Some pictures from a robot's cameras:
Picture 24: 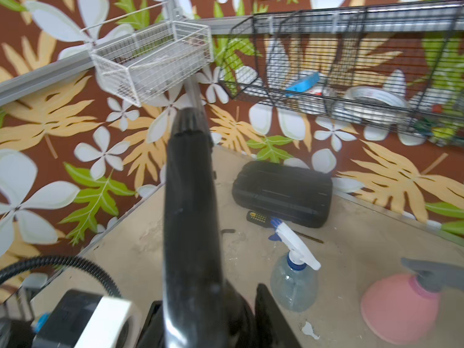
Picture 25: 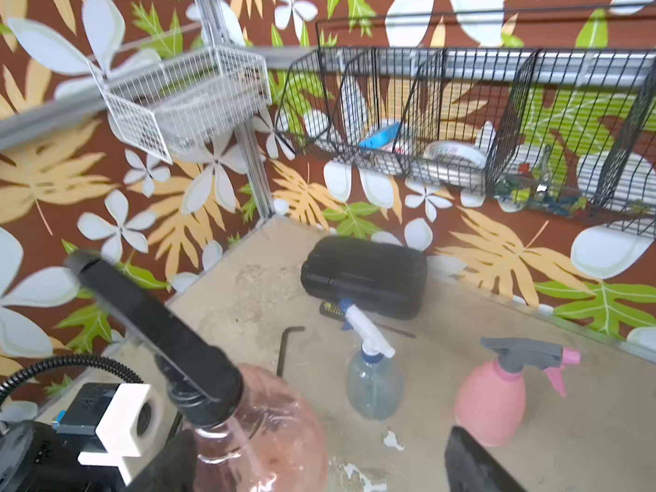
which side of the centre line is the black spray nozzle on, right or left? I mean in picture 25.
left
